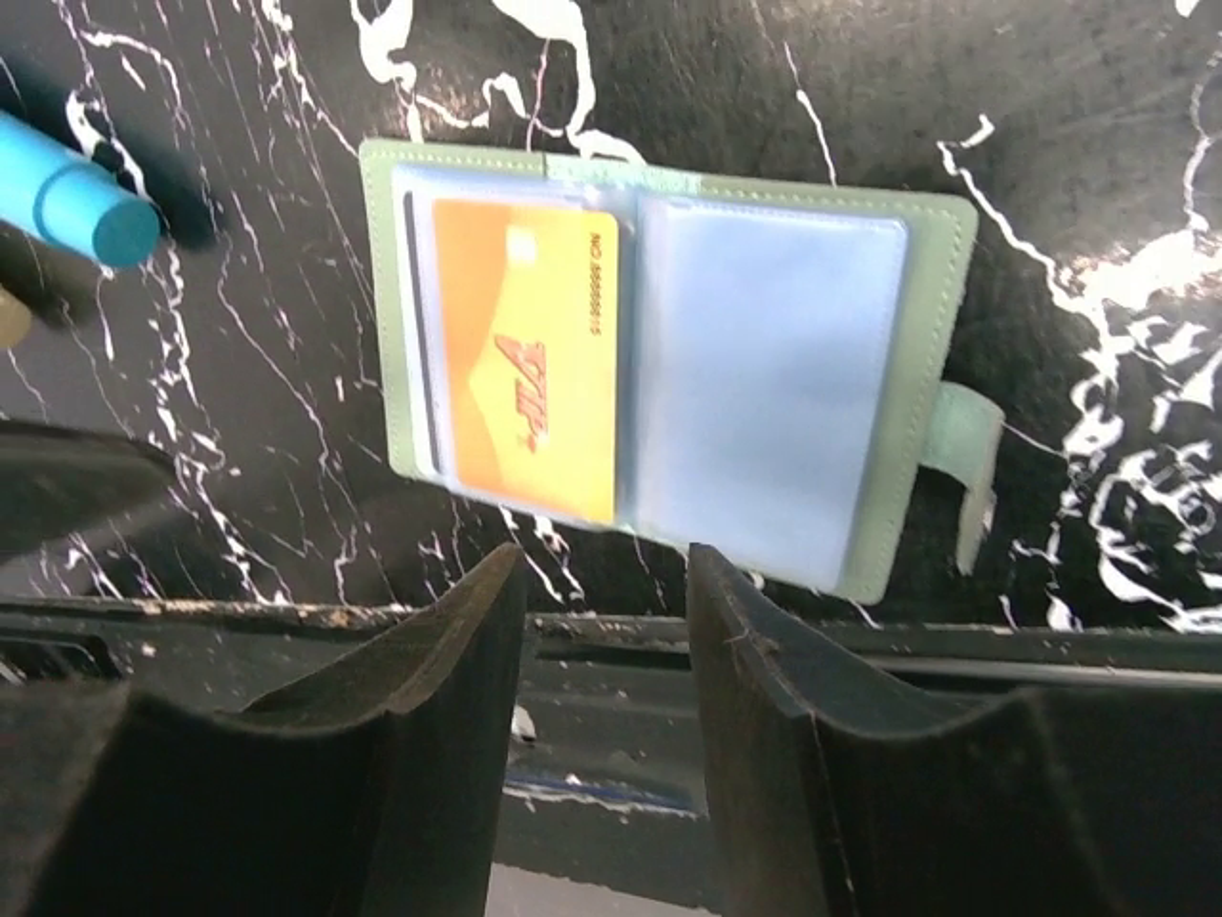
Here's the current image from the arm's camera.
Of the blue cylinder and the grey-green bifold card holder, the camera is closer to the grey-green bifold card holder.
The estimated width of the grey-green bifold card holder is 9.8 centimetres.
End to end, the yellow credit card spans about 8.5 centimetres.
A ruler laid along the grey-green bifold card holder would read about 17.2 centimetres.
